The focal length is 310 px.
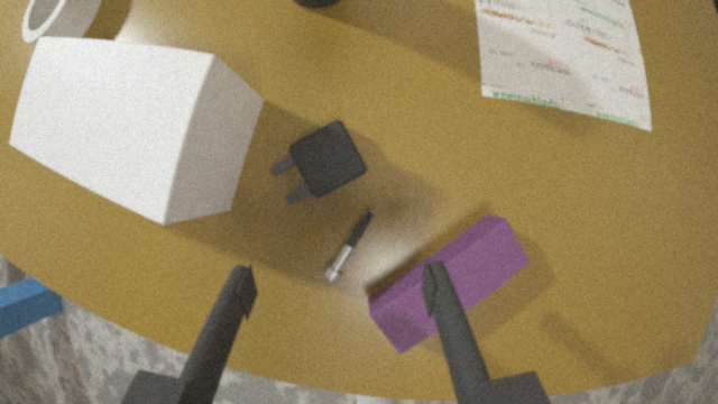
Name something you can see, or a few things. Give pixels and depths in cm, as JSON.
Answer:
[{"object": "block", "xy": [470, 274], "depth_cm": 18.7}, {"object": "box", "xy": [138, 124], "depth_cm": 12.6}, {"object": "charger", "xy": [323, 162], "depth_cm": 19.5}, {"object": "bolt", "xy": [348, 248], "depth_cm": 20.9}]

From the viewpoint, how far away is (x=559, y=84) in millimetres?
212

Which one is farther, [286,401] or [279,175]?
[286,401]

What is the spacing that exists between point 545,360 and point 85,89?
41.0 cm

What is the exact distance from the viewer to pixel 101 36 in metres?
0.205

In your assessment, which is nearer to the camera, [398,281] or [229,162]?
[229,162]

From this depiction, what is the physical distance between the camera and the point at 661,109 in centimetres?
21.4

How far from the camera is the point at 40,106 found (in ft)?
0.404

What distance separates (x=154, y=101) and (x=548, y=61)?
11.17 inches

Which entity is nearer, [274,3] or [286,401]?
[274,3]

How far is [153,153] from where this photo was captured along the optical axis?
0.127 m

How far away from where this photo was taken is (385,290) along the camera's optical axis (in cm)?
21.4

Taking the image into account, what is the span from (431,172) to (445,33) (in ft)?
0.363

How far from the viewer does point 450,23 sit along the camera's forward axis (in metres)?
0.209

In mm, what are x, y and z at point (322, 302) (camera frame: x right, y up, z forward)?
(-27, -74, 221)

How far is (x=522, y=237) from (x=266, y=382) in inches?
37.96

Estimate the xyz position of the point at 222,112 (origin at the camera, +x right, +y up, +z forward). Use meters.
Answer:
(-0.075, 0.049, 0.156)

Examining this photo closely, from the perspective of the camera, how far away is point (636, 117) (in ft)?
0.702
